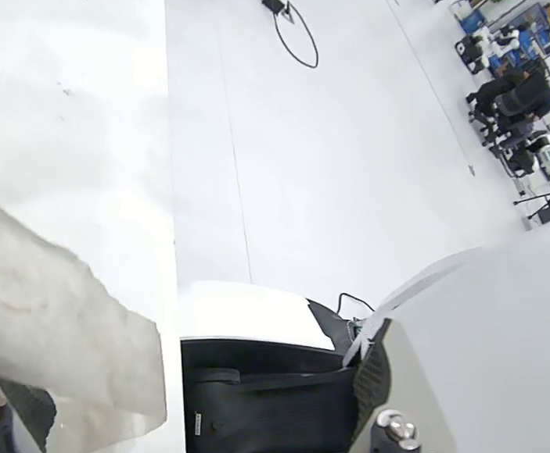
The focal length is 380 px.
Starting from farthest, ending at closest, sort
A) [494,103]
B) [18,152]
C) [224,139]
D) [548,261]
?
[494,103]
[224,139]
[548,261]
[18,152]

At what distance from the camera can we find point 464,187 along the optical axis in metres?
3.73

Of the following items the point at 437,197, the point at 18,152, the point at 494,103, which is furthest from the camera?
the point at 494,103

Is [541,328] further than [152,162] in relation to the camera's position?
No

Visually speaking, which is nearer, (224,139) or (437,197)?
(224,139)

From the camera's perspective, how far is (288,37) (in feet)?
8.38

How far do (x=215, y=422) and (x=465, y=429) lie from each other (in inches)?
20.31

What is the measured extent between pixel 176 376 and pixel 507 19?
722.5 centimetres

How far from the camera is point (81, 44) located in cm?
31.9

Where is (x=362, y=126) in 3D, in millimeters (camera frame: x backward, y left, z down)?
(-2724, -541, -620)

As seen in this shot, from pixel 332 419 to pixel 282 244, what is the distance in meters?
0.95

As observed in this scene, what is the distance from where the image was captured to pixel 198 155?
4.765ft

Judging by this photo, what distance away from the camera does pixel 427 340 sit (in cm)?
31.5

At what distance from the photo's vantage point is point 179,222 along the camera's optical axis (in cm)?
123.0

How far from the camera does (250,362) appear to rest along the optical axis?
75.6 centimetres

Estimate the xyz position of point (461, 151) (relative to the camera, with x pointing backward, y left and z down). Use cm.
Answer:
(-422.2, -177.0, -69.9)

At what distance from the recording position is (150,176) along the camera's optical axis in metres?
0.30

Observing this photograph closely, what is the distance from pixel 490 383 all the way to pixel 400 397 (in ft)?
0.72

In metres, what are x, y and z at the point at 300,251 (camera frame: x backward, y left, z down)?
(-1.622, -0.102, 0.107)

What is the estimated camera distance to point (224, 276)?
1259 millimetres

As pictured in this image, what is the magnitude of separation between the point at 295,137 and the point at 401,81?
220.1 centimetres

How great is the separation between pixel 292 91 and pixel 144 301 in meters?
2.15

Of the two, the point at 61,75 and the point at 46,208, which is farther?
the point at 61,75
